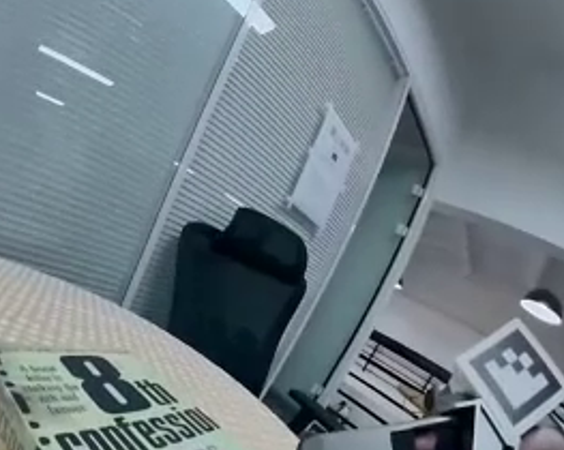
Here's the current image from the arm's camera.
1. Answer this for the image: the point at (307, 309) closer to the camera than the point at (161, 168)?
no
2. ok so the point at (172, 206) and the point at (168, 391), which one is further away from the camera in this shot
the point at (172, 206)
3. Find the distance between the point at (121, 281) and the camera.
roughly 890 mm
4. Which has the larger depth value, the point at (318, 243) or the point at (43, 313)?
the point at (318, 243)
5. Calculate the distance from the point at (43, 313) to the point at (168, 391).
roughly 246 mm
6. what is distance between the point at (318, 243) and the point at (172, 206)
roughly 869 mm
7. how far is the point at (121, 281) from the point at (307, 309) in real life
roughly 1115 mm
